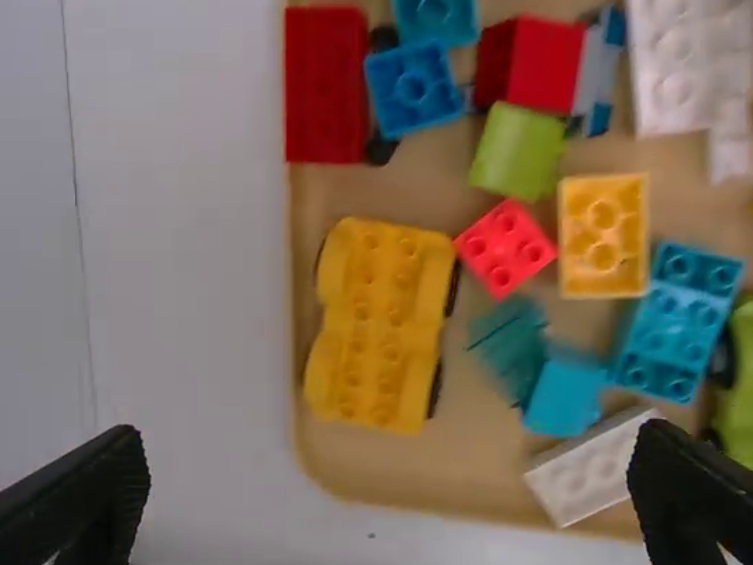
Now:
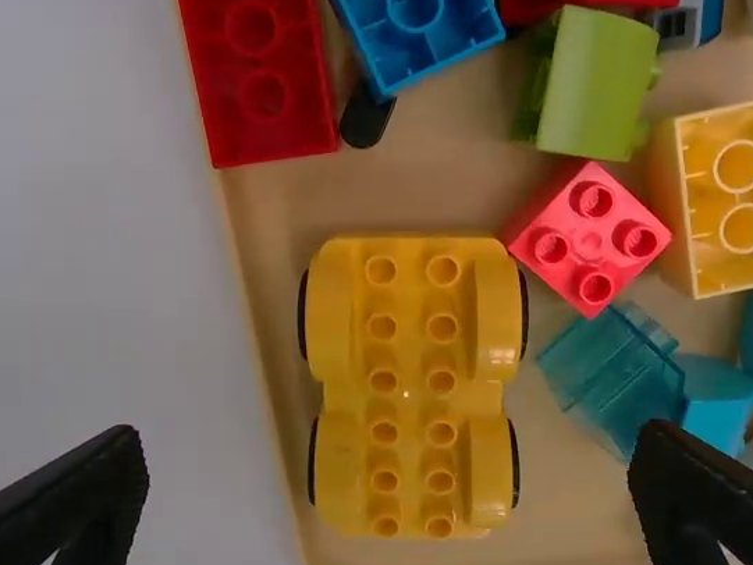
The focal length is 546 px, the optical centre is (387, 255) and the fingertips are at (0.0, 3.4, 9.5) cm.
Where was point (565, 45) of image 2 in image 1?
[494, 124]
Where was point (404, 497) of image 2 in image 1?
[361, 394]
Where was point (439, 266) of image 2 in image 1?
[405, 245]
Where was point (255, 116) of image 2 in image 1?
[315, 135]
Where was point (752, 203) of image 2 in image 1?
[609, 242]
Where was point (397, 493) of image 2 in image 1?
[358, 390]
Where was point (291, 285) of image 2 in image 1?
[320, 245]
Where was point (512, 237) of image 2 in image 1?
[455, 238]
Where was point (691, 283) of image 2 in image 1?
[561, 285]
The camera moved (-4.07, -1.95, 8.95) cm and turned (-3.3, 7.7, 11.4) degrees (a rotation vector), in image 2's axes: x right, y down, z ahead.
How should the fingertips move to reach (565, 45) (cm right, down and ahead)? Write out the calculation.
In image 1: (494, 124)
Lens distortion: small
Without the rotation = (494, 124) rotated by (3.3, -7.7, -11.4) degrees = (390, 81)
Disparity in x = 390 − 565 = -175 px
Pixels from centre = 390 − 387 = 3 px
Depth = (focal length × move right − pixels from centre × move ahead) ÷ disparity = (546 × (-4.07) − 3 × 8.95) ÷ (-175) = (-2222.22 − 26.85) ÷ (-175) = -2249.07 ÷ (-175) = 12.9 cm
Right of the camera = (x − centre x) × depth ÷ focal length = (565 − 387) × 12.9 ÷ 546 = 4.2 cm
Down from the camera = (y − centre y) × depth ÷ focal length = (45 − 255) × 12.9 ÷ 546 = -5.0 cm
Offset = (right, down, depth) − fingertips = (4.2, -5.0, 12.9) − (0.0, 3.4, 9.5) = (4.2, -8.4, 3.4) cm
Is that point where the fingertips would close? no
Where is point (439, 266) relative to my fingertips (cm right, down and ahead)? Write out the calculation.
In image 1: (405, 245)
Lens distortion: small
Without the rotation = (405, 245) rotated by (3.3, -7.7, -11.4) degrees = (326, 217)
Disparity in x = 326 − 439 = -113 px
Pixels from centre = 326 − 387 = -61 px
Depth = (focal length × move right − pixels from centre × move ahead) ÷ disparity = (546 × (-4.07) − (-61) × 8.95) ÷ (-113) = (-2222.22 − (-545.95)) ÷ (-113) = -1676.27 ÷ (-113) = 14.8 cm
Right of the camera = (x − centre x) × depth ÷ focal length = (439 − 387) × 14.8 ÷ 546 = 1.4 cm
Down from the camera = (y − centre y) × depth ÷ focal length = (266 − 255) × 14.8 ÷ 546 = 0.3 cm
Offset = (right, down, depth) − fingertips = (1.4, 0.3, 14.8) − (0.0, 3.4, 9.5) = (1.4, -3.1, 5.3) cm
Is that point where the fingertips would close? no
